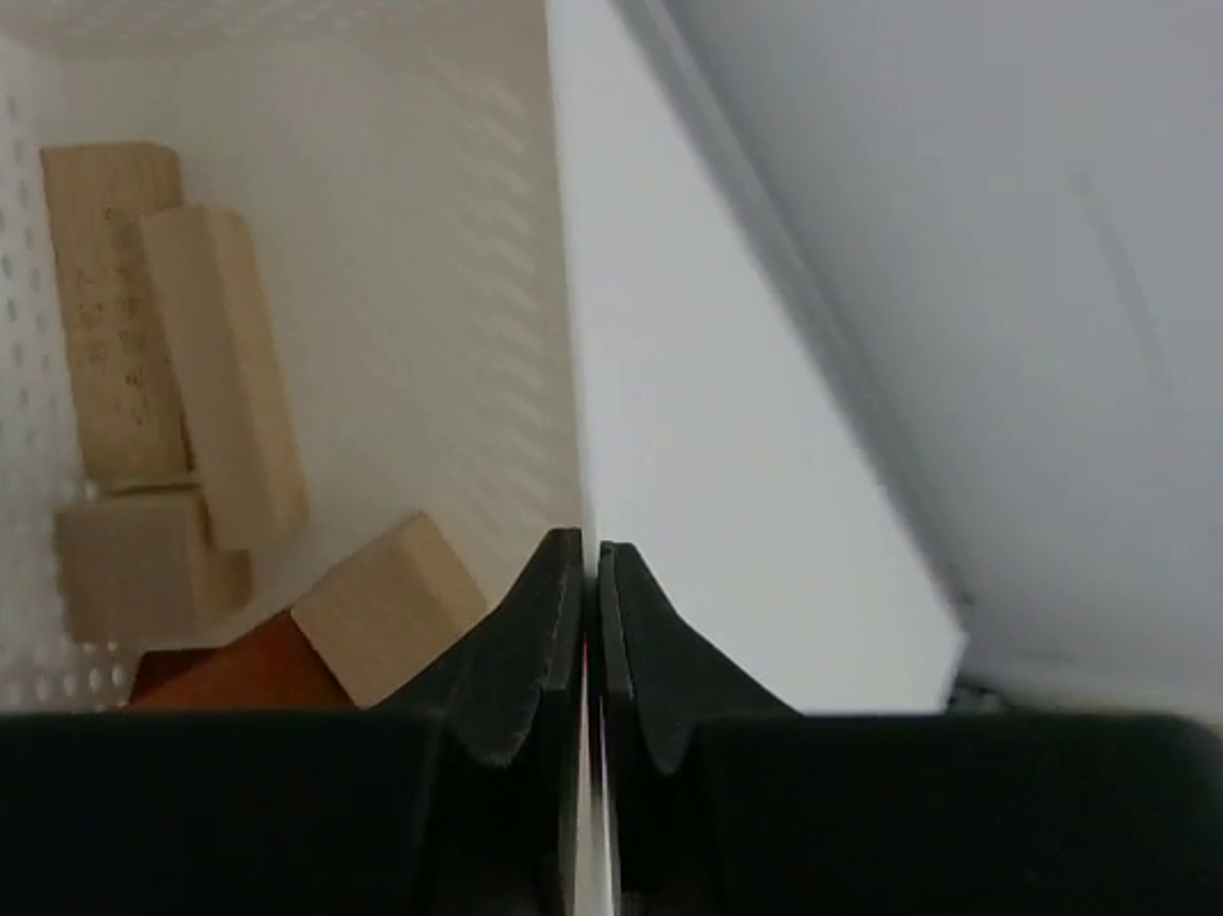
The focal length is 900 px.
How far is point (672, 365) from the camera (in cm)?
42.3
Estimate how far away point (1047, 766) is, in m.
0.032
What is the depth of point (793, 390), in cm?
49.8
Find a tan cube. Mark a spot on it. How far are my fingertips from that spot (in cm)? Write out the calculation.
Where the fingertips would meet: pixel (583, 554), depth ≈ 14.9 cm
Tan cube: pixel (143, 578), depth ≈ 22.9 cm
Ahead = object depth − fingertip depth = 22.9 − 14.9 = 8.0 cm
Right of the fingertips ≈ -11.4 cm
Down from the fingertips ≈ 1.8 cm
Total distance = √(ahead² + right² + down²) = √(8.0² + (-11.4)² + 1.8²) = 14.0 cm
